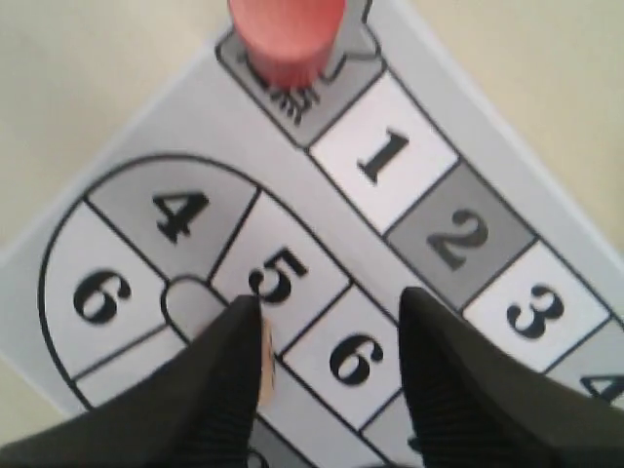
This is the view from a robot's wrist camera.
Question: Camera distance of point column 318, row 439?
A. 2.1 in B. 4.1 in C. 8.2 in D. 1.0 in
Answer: C. 8.2 in

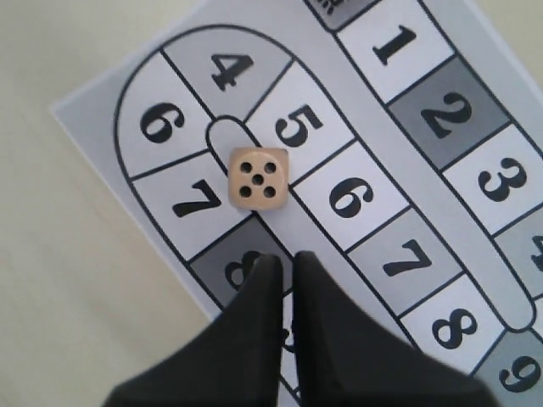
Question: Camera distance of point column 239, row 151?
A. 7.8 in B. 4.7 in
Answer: A. 7.8 in

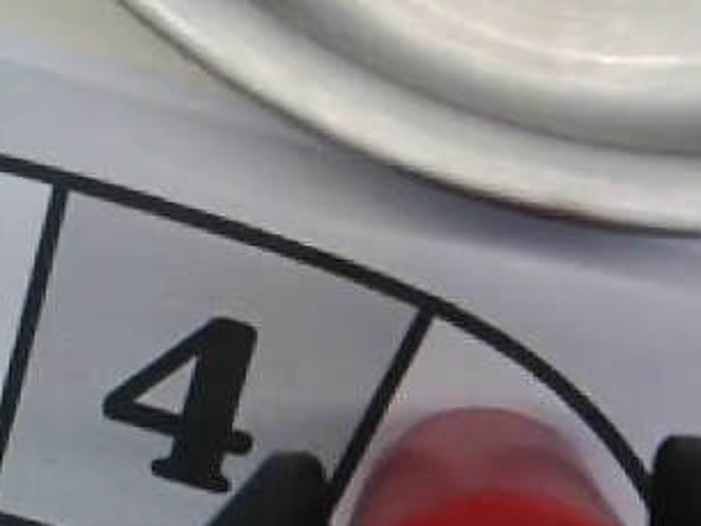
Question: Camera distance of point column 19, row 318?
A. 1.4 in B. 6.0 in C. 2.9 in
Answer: B. 6.0 in

